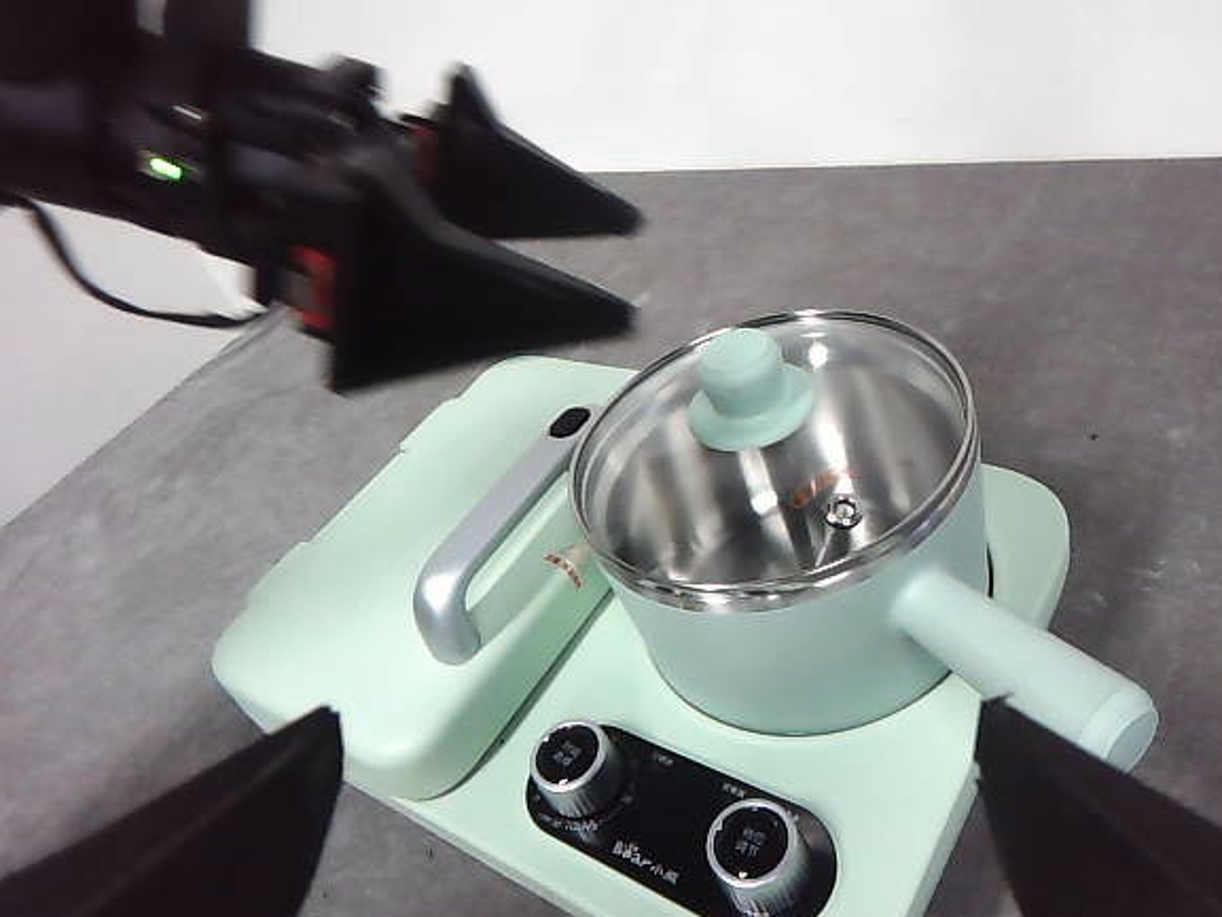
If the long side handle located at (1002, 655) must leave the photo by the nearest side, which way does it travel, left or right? Right
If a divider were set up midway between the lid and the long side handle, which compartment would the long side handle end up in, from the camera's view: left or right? Right
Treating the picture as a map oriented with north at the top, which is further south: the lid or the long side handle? The long side handle
